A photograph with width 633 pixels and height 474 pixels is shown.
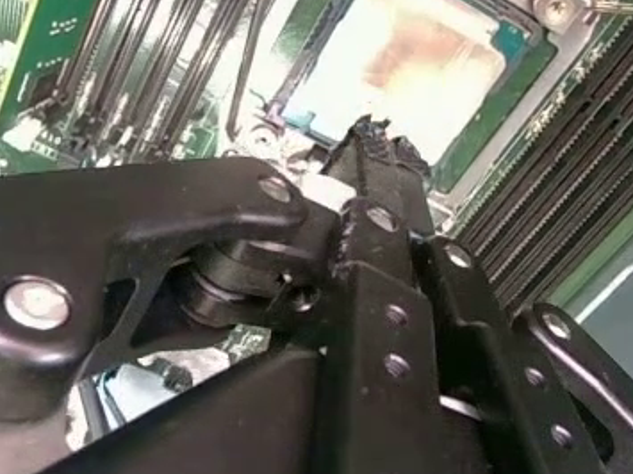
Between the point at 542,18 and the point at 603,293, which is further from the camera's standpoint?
the point at 603,293

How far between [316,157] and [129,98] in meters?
0.054

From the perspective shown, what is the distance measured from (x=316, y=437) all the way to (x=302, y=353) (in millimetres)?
15

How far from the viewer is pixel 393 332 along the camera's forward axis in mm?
89

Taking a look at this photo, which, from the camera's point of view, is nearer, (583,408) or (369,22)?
(583,408)

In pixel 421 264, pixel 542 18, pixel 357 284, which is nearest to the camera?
pixel 357 284

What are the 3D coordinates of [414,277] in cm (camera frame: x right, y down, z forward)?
(1.7, 0.7, 12.1)

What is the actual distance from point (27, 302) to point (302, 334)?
0.041 metres

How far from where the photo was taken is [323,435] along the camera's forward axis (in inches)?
2.80

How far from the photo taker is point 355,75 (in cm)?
18.2

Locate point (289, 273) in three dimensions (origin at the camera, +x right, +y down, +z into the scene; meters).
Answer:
(-0.004, 0.006, 0.111)

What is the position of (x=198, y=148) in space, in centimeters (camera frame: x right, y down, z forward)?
(-3.4, -2.6, 20.6)

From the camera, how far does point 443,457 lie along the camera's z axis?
0.073 metres

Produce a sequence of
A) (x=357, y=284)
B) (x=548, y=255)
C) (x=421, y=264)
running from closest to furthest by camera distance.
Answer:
(x=357, y=284) < (x=421, y=264) < (x=548, y=255)

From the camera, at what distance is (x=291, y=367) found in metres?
0.082

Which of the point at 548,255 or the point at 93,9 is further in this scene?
the point at 548,255

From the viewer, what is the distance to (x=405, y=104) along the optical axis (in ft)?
0.609

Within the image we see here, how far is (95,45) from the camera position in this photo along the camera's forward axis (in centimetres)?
18.5

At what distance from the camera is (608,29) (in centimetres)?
18.0

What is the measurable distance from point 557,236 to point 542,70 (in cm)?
5.3

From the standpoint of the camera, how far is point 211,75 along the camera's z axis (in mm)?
191

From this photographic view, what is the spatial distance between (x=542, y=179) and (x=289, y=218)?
121 millimetres
